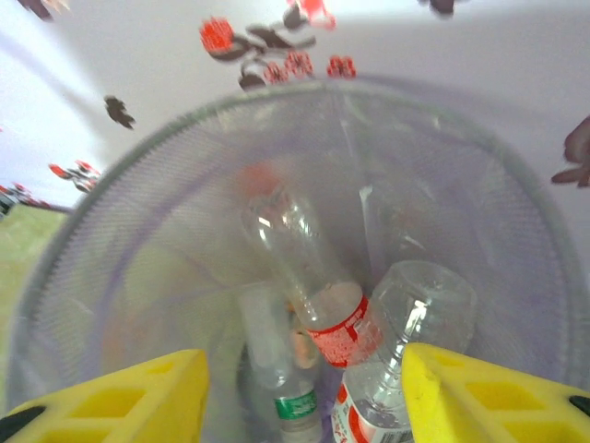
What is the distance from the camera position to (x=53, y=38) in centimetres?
32.4

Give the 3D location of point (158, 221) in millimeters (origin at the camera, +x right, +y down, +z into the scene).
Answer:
(-98, -1, 253)

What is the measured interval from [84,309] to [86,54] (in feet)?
0.812

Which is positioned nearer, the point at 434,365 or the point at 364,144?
the point at 434,365

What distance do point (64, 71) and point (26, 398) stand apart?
1.046 ft

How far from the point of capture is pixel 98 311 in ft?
0.718

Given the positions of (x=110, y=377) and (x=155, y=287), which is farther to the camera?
(x=155, y=287)

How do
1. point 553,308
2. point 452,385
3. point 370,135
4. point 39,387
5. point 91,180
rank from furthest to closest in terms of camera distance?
point 91,180, point 370,135, point 39,387, point 553,308, point 452,385

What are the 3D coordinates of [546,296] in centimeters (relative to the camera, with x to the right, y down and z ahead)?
(10.2, 3.1, 14.6)

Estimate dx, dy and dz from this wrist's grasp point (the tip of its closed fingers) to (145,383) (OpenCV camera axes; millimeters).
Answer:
(-32, -4, -21)

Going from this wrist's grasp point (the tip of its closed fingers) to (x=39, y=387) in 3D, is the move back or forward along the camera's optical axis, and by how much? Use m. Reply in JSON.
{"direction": "forward", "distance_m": 0.077}

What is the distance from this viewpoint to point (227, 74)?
298 mm

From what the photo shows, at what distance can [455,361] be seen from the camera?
78mm

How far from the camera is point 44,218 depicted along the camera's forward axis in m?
0.641

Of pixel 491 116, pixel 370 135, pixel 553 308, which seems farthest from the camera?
pixel 491 116

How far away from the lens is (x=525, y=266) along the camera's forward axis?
0.159m

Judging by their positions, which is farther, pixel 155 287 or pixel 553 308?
pixel 155 287

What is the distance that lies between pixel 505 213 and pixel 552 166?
14.7cm

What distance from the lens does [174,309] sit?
0.939 ft

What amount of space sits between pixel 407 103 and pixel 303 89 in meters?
0.072

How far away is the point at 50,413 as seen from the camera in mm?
62

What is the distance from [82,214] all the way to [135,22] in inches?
6.68

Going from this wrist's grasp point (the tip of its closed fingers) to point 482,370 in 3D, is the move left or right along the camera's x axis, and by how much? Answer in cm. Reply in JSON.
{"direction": "right", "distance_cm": 3.6}

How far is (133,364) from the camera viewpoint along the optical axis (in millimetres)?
237

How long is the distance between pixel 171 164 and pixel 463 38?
0.202 m

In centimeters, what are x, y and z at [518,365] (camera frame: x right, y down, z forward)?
(9.5, 6.2, 15.3)

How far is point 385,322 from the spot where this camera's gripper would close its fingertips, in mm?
169
